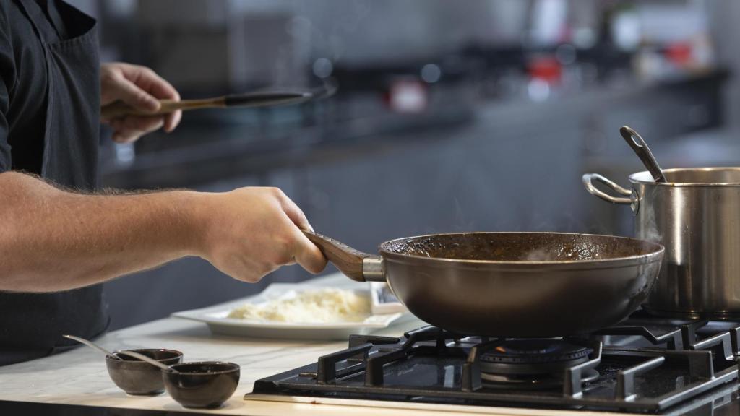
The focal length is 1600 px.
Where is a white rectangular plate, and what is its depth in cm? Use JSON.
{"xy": [287, 328], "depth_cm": 187.5}
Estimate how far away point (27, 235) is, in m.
1.574
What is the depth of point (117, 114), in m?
2.207
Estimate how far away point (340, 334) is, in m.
1.872
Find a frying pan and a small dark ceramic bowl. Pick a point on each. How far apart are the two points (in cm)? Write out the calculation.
Frying pan: at (511, 278), depth ≈ 149.4 cm
Small dark ceramic bowl: at (141, 370), depth ≈ 154.6 cm
Offset in the image plane ≈ 36.4 cm
Depth offset = 154.6 - 149.4 = 5.2 cm
Total distance = √(offset in the image plane² + depth offset²) = √(36.4² + 5.2²) = 36.8 cm
